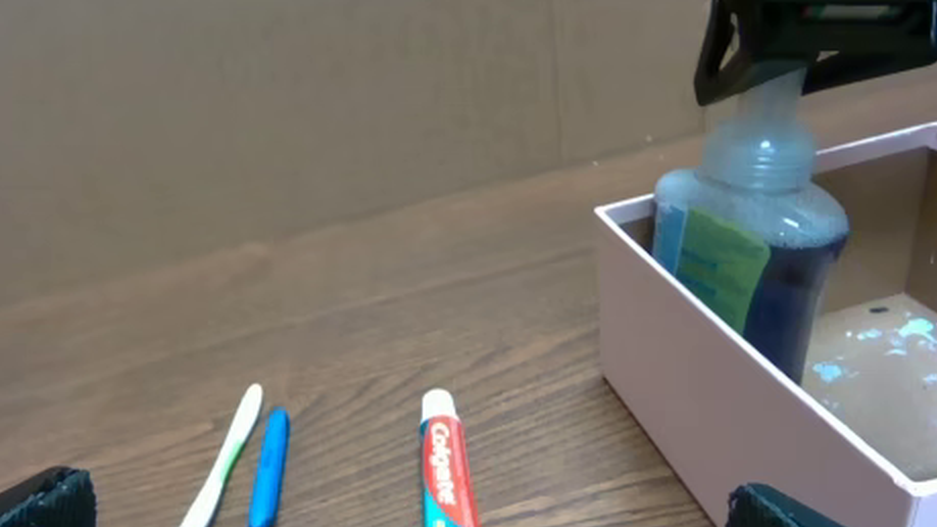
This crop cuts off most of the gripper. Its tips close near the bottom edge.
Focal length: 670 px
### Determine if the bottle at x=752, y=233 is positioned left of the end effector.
nope

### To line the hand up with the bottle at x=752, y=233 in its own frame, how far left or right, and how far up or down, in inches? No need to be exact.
It's 5 inches right and 1 inch down in the gripper's frame.

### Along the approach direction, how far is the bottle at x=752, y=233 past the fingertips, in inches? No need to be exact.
I'd say 7 inches.

